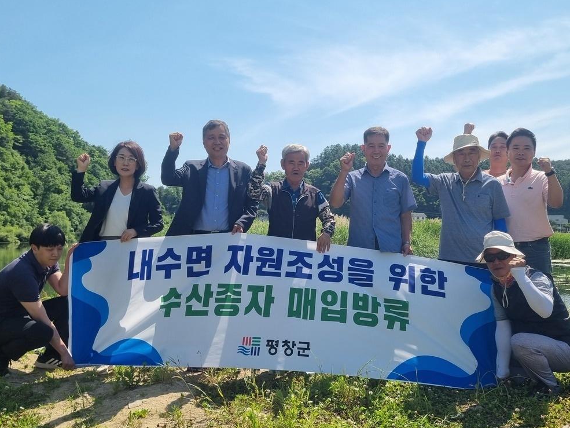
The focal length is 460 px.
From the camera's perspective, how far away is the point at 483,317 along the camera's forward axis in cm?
398

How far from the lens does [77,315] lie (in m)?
4.13

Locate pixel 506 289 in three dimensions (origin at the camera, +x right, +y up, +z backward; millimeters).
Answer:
(1795, -614, -3598)

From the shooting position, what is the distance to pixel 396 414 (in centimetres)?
312

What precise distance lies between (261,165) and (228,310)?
1.35m

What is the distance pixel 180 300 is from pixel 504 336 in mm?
2798

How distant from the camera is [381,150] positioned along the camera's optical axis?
165 inches

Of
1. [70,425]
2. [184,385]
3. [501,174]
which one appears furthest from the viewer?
[501,174]

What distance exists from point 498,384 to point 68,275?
12.6 ft

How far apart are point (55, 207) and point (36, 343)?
63.3 metres

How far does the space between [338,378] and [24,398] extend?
2.49 metres

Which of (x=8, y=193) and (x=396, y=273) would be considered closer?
(x=396, y=273)

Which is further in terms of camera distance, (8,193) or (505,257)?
(8,193)

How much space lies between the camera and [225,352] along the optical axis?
3.85 m

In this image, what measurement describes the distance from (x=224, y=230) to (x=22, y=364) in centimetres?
237

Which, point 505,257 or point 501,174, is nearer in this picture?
point 505,257

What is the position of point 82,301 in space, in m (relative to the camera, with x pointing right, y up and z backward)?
(-1.81, -0.79, -4.18)

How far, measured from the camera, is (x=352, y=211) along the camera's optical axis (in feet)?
14.5

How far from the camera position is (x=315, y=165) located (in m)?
40.8

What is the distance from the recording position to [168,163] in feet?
14.1

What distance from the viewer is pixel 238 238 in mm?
4253

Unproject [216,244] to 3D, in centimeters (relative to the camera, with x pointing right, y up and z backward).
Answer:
(-63, -28, -427)

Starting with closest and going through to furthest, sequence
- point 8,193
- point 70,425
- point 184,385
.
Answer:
point 70,425 → point 184,385 → point 8,193
